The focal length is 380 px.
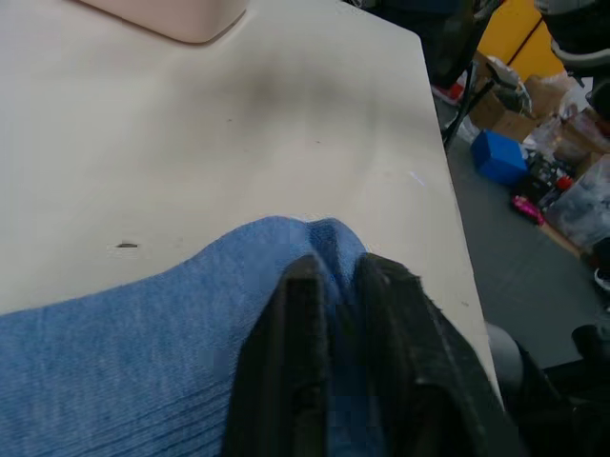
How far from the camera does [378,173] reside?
24.6cm

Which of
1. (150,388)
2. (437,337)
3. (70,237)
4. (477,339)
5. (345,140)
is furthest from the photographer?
(345,140)

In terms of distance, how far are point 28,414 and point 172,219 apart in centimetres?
9.3

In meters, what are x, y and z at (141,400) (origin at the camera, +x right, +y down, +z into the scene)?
(-0.036, 0.039, 0.083)

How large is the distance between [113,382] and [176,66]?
22.7cm

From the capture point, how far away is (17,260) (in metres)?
0.12

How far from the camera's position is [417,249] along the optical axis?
0.676ft

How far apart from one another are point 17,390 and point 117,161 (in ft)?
0.39

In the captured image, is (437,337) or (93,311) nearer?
(437,337)

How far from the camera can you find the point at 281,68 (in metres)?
0.31

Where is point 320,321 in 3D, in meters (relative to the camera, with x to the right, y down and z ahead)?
(0.003, 0.016, 0.066)

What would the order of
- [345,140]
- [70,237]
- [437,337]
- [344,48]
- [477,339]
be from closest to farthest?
[437,337], [70,237], [477,339], [345,140], [344,48]

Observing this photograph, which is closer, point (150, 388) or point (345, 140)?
point (150, 388)

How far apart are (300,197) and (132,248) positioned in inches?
3.49

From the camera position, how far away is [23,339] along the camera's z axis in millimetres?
89

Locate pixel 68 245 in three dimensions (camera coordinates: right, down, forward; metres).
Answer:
(-0.086, 0.007, 0.137)

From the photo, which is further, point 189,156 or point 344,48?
point 344,48

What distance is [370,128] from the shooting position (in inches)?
11.35

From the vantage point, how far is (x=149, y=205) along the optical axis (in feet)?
0.54

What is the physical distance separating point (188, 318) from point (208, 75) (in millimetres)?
210

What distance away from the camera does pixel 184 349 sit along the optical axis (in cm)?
9.2

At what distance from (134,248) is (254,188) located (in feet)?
0.23

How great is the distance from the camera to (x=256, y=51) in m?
0.32
